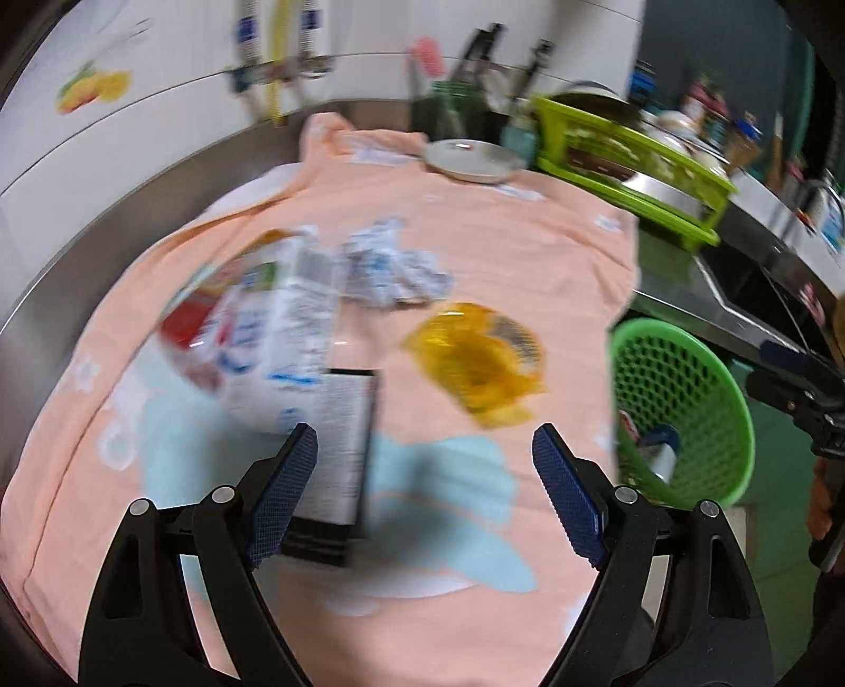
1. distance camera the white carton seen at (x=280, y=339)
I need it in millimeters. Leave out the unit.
157
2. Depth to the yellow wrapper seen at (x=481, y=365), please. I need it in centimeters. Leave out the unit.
21
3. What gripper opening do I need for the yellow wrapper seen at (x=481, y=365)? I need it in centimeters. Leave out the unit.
9
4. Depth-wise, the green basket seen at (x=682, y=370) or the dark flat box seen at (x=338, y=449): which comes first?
dark flat box
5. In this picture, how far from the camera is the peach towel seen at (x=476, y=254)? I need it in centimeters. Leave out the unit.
35
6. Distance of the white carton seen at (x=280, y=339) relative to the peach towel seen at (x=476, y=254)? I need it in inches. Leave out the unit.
10
